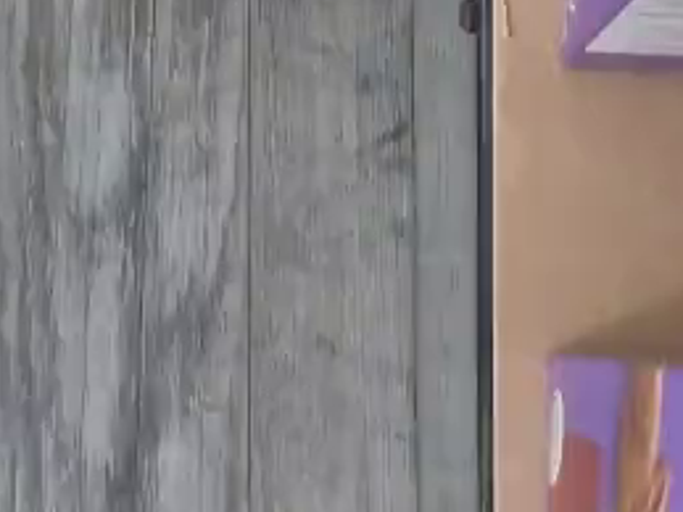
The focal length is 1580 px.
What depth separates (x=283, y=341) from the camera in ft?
1.48

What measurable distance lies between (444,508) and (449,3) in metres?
0.14

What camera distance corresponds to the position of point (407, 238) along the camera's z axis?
453mm

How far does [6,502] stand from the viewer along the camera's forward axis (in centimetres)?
45.1

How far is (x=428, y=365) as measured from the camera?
45.2 centimetres

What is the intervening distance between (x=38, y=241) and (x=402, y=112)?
4.33 inches

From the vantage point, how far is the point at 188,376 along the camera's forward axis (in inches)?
17.80

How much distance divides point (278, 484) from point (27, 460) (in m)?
0.07

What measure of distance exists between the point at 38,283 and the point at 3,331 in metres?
0.02

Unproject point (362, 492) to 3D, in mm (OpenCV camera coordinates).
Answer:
(6, 66, 451)

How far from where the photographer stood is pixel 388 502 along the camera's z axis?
1.478 feet

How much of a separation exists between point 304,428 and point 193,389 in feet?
0.11

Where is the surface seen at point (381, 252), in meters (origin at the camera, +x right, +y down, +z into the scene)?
(0.011, -0.001, 0.452)

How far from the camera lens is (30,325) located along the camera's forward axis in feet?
1.49

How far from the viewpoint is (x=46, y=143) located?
0.45m

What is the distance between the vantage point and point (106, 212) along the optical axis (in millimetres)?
453

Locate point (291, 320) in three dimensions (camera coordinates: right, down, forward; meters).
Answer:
(-0.014, 0.018, 0.452)
